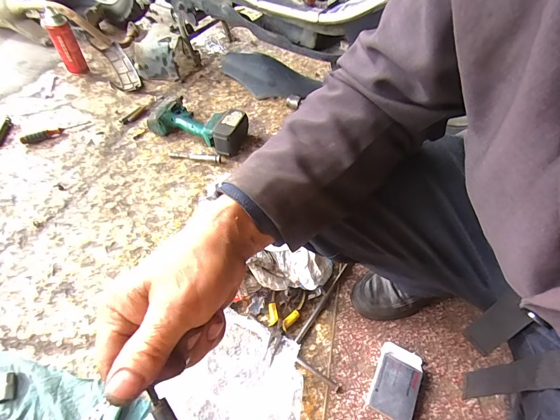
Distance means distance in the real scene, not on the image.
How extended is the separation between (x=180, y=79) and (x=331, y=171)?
927 millimetres

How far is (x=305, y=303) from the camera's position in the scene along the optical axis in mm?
593

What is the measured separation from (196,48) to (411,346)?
3.808 ft

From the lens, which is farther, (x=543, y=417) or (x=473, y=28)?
(x=543, y=417)

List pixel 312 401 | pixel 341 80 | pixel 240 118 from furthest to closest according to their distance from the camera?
pixel 240 118 > pixel 312 401 > pixel 341 80

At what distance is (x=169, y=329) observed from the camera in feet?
0.57

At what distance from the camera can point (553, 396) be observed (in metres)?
0.28

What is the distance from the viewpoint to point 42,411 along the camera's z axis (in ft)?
1.55

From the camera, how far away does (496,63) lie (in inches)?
6.61

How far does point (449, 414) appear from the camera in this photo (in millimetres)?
504

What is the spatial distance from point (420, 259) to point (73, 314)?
0.58 metres

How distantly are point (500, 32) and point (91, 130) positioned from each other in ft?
3.05

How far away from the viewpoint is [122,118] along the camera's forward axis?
879 mm

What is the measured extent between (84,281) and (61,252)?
88 millimetres

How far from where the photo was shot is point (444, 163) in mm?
361

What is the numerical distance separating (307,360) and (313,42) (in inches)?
28.89

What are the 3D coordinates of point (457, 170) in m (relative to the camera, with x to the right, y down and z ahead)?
(0.202, -0.046, 0.359)

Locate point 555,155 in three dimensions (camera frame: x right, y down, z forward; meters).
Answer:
(0.131, -0.026, 0.150)

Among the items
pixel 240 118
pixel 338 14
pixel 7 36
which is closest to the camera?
pixel 338 14

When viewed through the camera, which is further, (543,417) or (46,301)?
(46,301)

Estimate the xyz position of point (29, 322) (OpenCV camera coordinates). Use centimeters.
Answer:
(-43.7, 19.5, 54.9)

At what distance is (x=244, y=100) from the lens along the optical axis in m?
0.97

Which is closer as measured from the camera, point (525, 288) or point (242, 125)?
point (525, 288)
